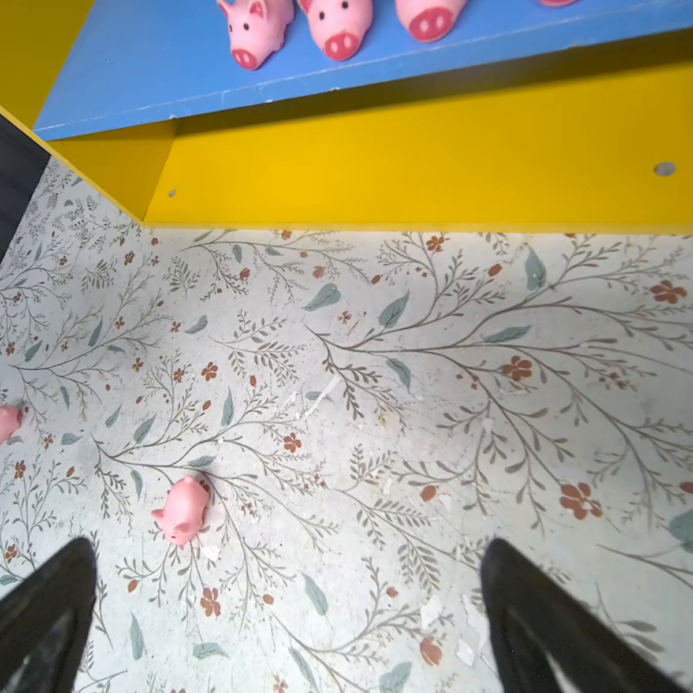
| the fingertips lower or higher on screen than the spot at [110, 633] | higher |
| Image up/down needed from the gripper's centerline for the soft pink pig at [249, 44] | up |
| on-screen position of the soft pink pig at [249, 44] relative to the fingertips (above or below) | above |
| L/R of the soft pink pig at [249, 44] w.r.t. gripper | left |
